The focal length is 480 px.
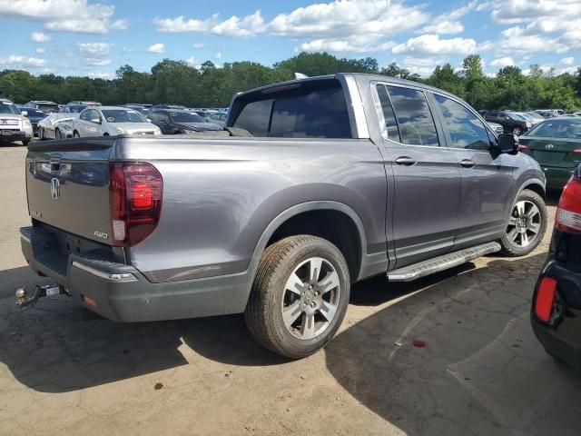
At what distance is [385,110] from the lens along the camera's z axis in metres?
3.75

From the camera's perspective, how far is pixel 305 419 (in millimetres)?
2582

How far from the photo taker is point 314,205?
10.1 ft

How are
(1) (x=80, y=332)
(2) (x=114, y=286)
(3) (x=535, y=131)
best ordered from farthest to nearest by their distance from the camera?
(3) (x=535, y=131), (1) (x=80, y=332), (2) (x=114, y=286)

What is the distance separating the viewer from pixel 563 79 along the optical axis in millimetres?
79688

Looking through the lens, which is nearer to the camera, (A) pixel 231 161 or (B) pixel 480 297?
(A) pixel 231 161

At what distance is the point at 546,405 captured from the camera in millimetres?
2674

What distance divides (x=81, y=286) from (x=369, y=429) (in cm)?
172

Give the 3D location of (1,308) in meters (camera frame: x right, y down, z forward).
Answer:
(-2.41, 0.75, 3.96)

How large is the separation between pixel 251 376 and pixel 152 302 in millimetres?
887

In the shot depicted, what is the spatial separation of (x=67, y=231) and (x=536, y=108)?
65.7 meters

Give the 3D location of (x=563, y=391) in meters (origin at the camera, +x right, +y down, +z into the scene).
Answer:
(1.61, 1.03, 2.81)

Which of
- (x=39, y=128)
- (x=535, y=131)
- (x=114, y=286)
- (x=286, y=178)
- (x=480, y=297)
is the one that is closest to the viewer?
(x=114, y=286)

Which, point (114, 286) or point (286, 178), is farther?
point (286, 178)

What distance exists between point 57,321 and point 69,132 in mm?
16733

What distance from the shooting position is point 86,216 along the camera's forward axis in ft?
8.97

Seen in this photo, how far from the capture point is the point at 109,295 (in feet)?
7.98

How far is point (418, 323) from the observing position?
3727 mm

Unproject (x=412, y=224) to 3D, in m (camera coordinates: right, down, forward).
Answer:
(0.97, 0.05, 3.78)

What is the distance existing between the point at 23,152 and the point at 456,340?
17.8m

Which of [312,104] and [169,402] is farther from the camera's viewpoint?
[312,104]

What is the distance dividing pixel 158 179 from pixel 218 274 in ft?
2.05

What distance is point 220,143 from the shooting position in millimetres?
2684
